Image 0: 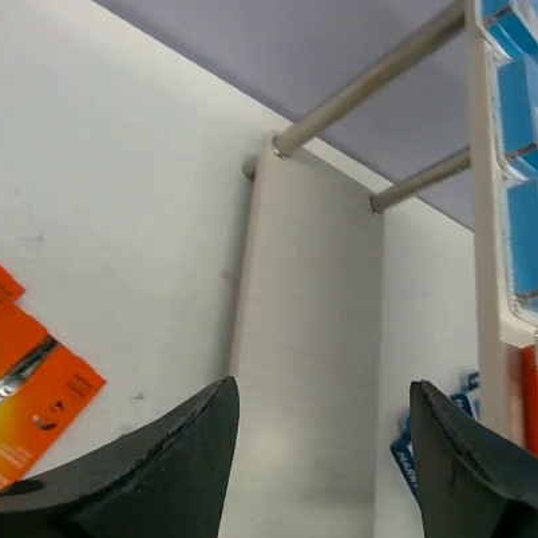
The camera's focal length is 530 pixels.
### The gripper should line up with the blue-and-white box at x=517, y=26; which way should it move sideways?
right

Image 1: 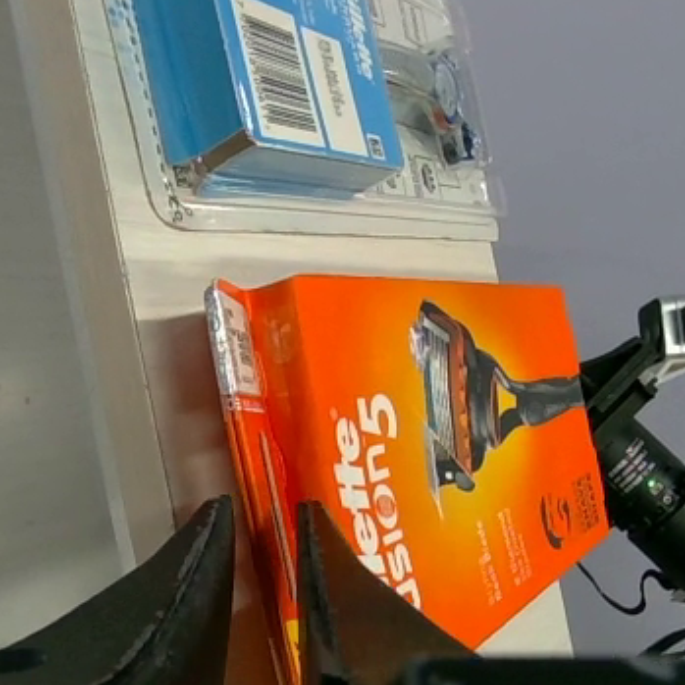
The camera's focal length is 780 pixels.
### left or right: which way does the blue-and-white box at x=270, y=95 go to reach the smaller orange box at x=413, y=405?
right

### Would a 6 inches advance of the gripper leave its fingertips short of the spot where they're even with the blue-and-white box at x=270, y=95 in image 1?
no

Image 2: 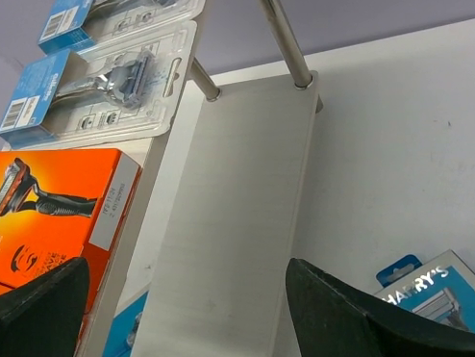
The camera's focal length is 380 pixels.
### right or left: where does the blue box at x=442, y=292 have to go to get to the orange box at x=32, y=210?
left

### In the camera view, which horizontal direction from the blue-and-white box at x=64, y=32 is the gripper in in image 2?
right

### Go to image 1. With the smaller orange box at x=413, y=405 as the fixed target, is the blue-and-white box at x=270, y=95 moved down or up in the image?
down

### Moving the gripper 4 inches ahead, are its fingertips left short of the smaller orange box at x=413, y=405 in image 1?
no

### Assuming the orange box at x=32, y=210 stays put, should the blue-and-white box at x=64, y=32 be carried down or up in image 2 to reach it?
down

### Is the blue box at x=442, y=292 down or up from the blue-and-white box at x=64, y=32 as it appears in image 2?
down

